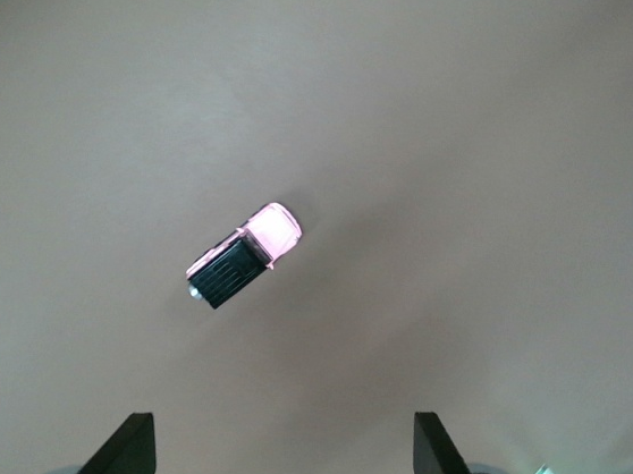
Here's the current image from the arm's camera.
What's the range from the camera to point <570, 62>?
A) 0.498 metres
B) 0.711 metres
A
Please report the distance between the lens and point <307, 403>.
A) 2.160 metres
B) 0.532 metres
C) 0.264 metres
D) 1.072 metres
B
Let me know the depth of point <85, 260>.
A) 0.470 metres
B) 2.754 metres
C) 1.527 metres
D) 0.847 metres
A
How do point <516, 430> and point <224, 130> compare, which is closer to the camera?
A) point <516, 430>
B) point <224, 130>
B
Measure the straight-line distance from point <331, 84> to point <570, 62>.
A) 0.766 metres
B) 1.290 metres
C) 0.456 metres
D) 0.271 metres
D
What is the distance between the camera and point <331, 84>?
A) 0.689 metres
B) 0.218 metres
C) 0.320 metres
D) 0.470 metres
D
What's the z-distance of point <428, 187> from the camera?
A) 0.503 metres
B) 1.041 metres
A
